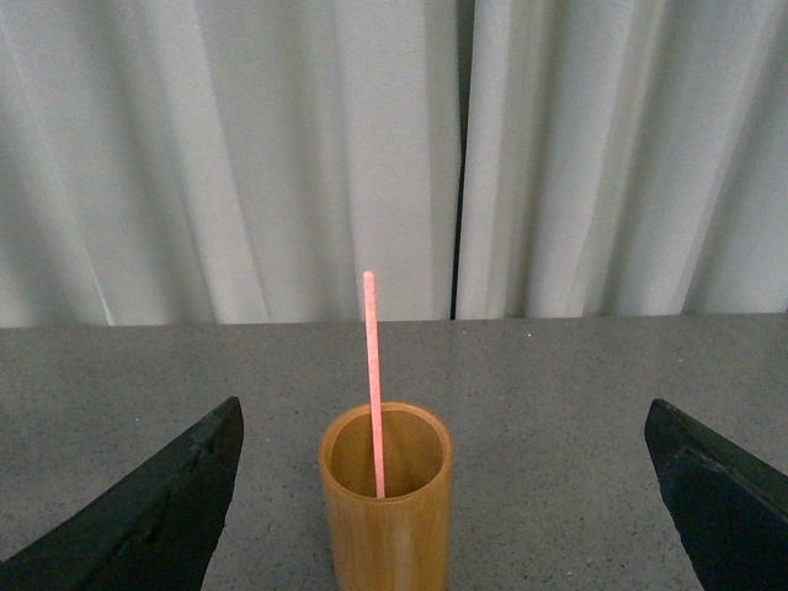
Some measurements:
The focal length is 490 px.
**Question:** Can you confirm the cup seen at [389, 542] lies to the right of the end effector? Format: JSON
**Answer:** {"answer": false}

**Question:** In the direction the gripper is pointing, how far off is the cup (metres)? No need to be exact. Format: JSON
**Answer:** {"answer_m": 0.09}

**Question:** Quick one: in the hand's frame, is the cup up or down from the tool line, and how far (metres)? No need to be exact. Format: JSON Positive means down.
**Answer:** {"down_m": 0.18}

